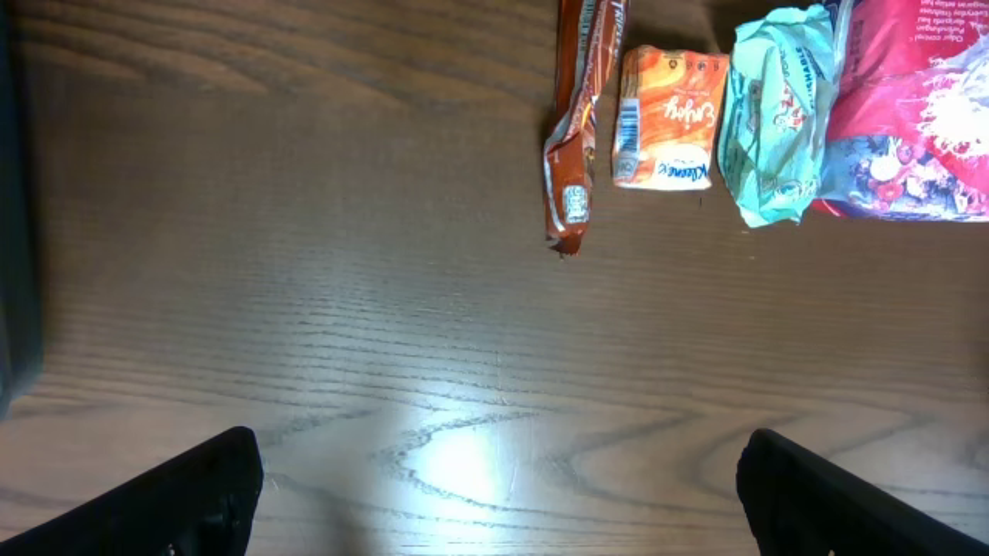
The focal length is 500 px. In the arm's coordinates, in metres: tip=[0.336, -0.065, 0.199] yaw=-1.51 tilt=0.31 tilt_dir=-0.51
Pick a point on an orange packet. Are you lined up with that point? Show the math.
Orange packet: at (671, 79)
Spot straight below the gripper: (437, 267)
Gap right in the picture ≈ 0.122 m
Gap up in the picture ≈ 0.104 m
Picture right, in the arm's axes = (cos(yaw), sin(yaw)) = (cos(-1.51), sin(-1.51)) = (0.061, -0.998)
Picture up, in the arm's axes = (-sin(yaw), cos(yaw)) = (0.998, 0.061)
Move = gap right × picture right + gap up × picture up = 0.122 × (0.061, -0.998) + 0.104 × (0.998, 0.061) = (0.111, -0.115) m
New position = tip + move = (0.336, -0.065) + (0.111, -0.115) = (0.447, -0.180) m
Length of the move = √(0.111² + (-0.115)²) = 0.160 m
Lined up (within 0.02 m)? 0.160 ≥ 0.02, so no
